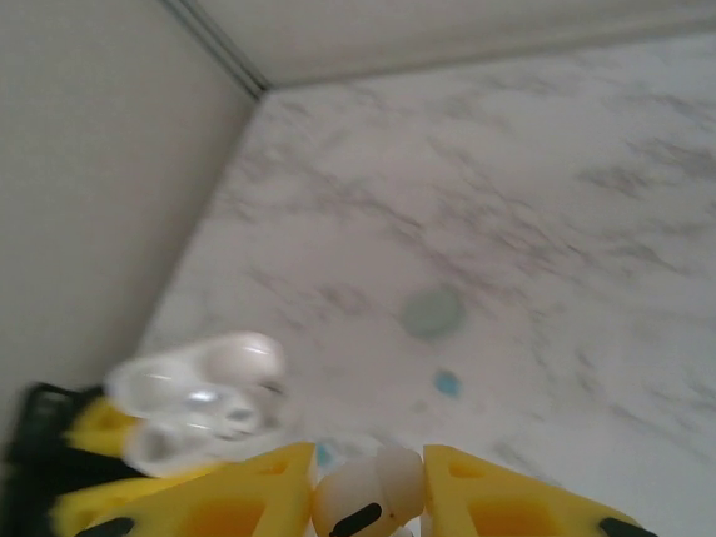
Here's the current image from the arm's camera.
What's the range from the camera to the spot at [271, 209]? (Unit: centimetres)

About 71.3 cm.

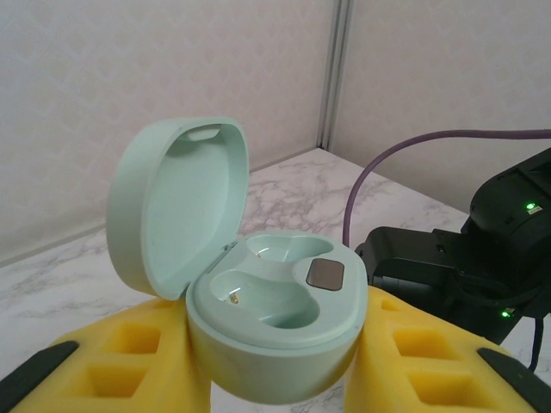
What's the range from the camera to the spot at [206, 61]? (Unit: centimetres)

About 62.7 cm.

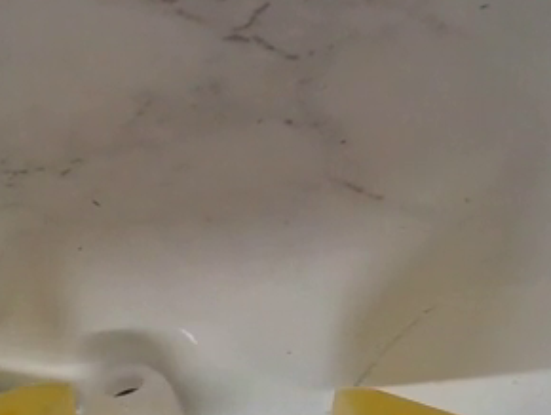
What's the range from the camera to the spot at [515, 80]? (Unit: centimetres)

About 7.6 cm.

